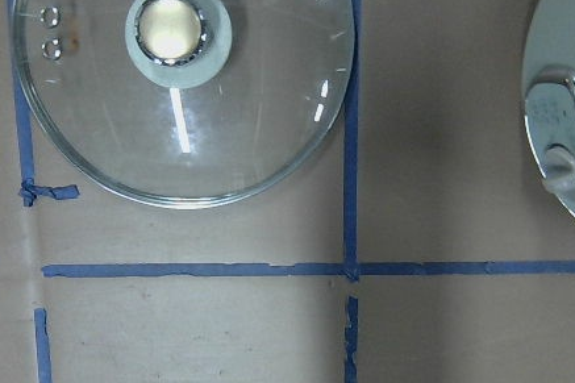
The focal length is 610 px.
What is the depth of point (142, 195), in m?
0.453
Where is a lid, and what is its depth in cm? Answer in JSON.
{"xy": [255, 109], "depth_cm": 44.5}
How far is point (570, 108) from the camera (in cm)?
33.8
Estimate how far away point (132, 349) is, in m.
0.476
